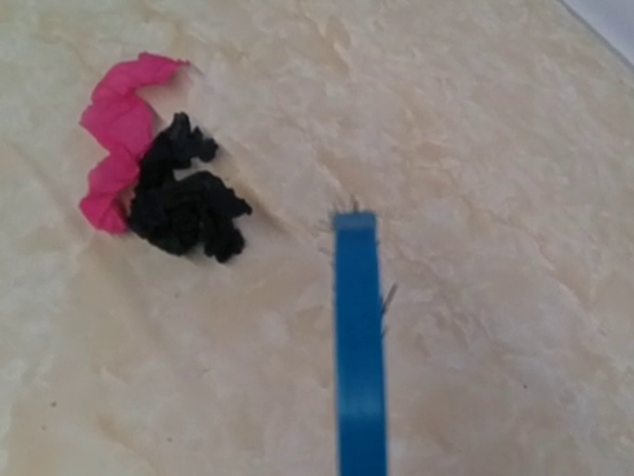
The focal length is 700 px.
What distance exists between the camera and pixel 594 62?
49.5 centimetres

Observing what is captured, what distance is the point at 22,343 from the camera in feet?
0.914

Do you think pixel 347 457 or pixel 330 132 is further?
pixel 330 132

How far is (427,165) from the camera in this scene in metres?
0.392

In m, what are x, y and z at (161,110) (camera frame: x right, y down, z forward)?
(-0.081, -0.066, 0.357)

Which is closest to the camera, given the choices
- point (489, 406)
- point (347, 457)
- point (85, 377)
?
point (347, 457)

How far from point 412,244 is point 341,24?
0.518 ft

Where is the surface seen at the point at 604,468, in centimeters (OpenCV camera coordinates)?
(14.6, 11.7, 32.8)

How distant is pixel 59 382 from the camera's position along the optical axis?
276 millimetres

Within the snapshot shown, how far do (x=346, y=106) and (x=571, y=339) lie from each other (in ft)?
0.593

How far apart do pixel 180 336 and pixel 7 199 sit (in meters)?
0.103

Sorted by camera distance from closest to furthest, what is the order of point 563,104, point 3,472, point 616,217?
1. point 3,472
2. point 616,217
3. point 563,104

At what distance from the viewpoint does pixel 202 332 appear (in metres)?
0.305

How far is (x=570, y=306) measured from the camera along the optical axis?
37.3 centimetres

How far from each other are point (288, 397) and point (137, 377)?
0.215ft

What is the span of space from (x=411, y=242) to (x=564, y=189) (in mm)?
121

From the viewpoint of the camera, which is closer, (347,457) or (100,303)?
(347,457)

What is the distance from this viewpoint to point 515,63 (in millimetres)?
463

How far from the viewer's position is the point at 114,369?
28.5 centimetres

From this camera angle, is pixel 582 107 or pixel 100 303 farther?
pixel 582 107

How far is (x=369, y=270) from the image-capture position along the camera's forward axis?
12.3 centimetres

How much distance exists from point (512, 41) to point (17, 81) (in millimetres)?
326

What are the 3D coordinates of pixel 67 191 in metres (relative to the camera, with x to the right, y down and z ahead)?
(-0.117, -0.022, 0.319)
